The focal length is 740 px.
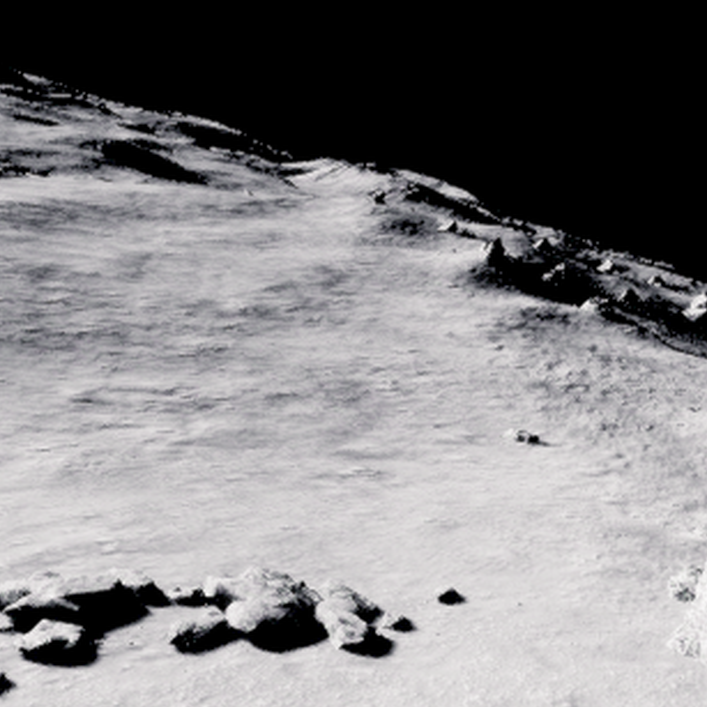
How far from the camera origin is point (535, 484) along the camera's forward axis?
2766 cm

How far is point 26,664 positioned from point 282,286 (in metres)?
56.5

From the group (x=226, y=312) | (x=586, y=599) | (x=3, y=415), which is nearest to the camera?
(x=586, y=599)

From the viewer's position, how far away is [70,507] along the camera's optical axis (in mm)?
18819

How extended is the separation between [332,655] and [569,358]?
4839 cm

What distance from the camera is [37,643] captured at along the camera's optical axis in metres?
10.7

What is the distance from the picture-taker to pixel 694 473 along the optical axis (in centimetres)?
3270

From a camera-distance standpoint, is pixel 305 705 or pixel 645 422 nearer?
pixel 305 705

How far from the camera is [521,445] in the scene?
114 ft

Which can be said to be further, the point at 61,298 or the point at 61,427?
the point at 61,298

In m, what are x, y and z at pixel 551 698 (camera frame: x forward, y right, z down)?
(10.60, 2.90, 5.10)

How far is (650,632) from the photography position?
13.5 meters

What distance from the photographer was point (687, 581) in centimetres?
1540

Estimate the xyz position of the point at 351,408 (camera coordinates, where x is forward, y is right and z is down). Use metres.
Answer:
(38.37, -0.14, 3.03)

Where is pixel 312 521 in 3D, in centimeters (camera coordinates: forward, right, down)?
(1957, -112, 459)

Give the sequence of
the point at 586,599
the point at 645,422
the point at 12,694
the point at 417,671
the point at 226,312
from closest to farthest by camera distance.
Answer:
the point at 12,694
the point at 417,671
the point at 586,599
the point at 645,422
the point at 226,312

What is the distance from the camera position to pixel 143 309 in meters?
50.0

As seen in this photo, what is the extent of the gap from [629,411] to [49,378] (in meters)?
31.6

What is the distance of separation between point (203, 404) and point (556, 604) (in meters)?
22.7

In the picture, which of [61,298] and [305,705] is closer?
[305,705]

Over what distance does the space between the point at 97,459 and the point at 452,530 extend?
1199cm

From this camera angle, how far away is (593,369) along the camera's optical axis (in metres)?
53.8

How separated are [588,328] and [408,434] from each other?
145ft
